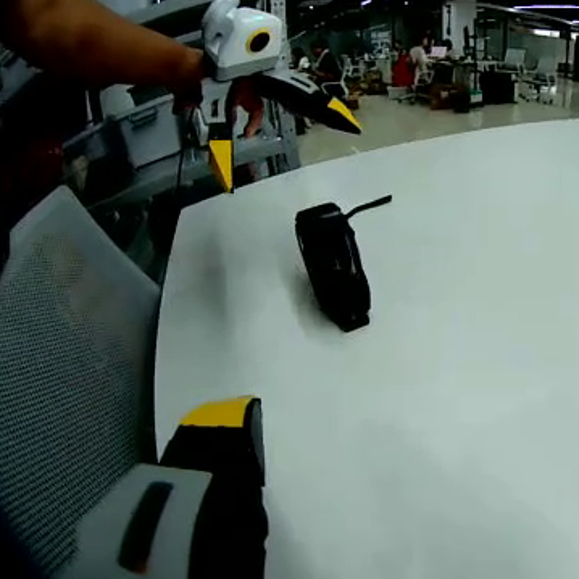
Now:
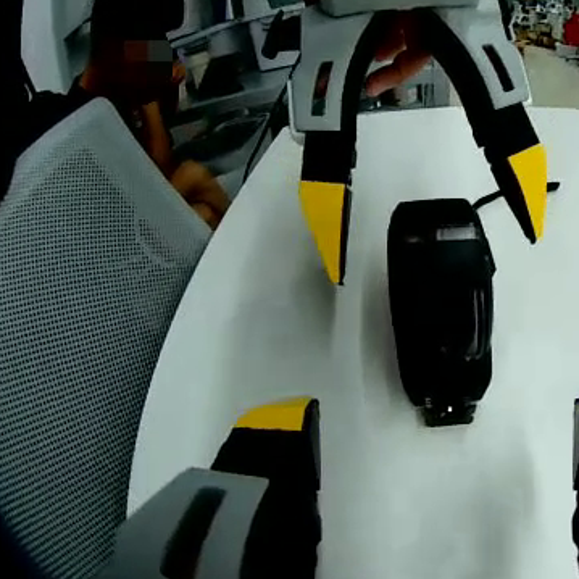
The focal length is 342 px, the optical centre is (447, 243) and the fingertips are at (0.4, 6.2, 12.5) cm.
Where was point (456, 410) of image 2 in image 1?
[358, 312]
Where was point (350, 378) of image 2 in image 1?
[289, 328]
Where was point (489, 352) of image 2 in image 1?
[364, 278]
